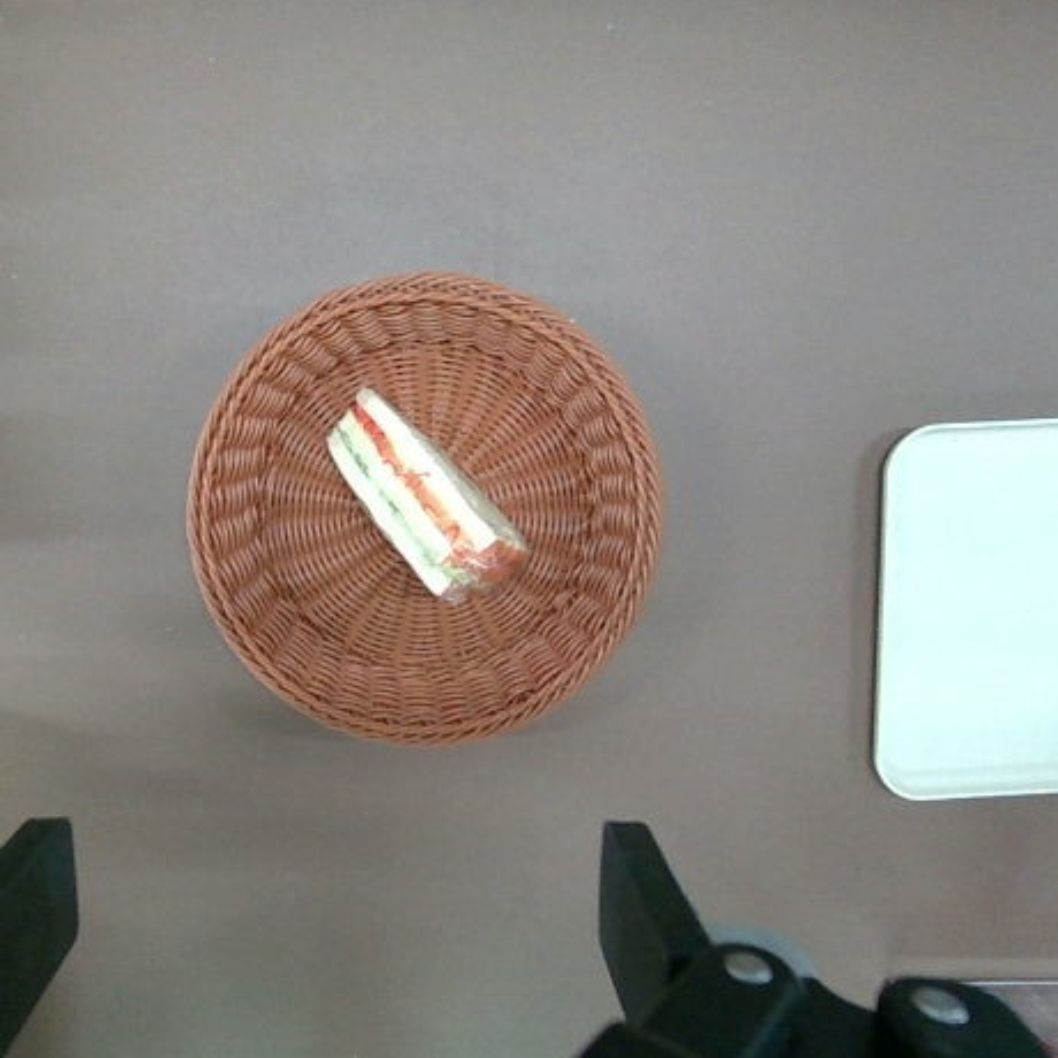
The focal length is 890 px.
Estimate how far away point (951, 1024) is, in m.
0.091
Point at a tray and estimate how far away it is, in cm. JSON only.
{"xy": [1015, 608], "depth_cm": 61.7}
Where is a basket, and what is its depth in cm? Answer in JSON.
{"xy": [336, 606], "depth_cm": 60.7}
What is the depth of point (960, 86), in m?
0.568
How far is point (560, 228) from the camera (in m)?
0.580
